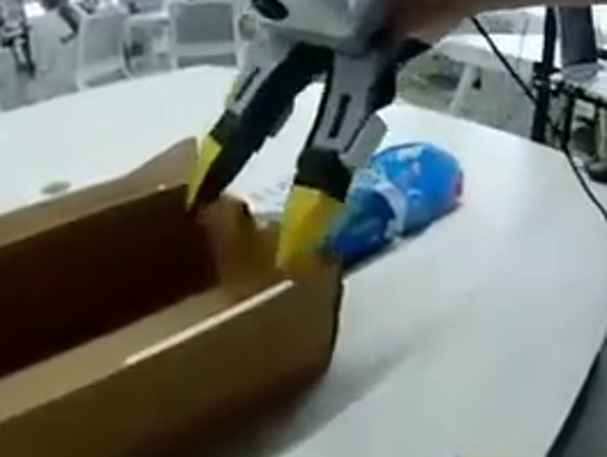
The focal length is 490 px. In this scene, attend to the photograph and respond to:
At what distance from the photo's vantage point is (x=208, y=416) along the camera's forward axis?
251 mm

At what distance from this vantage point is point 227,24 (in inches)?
120.45

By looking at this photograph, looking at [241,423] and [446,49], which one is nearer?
[241,423]

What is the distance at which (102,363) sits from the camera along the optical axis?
31.2 centimetres

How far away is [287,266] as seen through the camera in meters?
0.27

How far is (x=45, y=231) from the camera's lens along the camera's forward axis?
0.972 ft

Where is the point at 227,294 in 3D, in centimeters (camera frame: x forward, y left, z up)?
(39.1, 6.1, -5.3)

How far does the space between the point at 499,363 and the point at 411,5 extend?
0.25 meters

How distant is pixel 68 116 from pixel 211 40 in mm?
2434

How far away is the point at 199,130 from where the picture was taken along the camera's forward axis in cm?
77.5

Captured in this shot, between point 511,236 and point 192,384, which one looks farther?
point 511,236

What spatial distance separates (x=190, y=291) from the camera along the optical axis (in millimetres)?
391

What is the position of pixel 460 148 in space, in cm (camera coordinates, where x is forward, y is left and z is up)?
(74.7, -25.5, 12.5)

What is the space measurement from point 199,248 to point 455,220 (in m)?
0.29

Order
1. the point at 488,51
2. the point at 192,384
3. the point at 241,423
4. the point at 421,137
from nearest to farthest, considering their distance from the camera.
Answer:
1. the point at 192,384
2. the point at 241,423
3. the point at 421,137
4. the point at 488,51

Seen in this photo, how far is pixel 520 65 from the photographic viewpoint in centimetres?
198.1

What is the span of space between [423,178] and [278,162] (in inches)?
8.77

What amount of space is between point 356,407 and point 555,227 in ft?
1.24

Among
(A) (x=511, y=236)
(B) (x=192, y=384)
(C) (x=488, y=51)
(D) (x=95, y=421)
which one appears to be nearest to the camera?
(D) (x=95, y=421)

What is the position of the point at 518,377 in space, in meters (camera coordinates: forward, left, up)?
(0.324, -0.164, -0.102)

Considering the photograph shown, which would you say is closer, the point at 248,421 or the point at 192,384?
the point at 192,384

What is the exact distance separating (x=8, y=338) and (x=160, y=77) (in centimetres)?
102.0

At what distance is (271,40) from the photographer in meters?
0.29
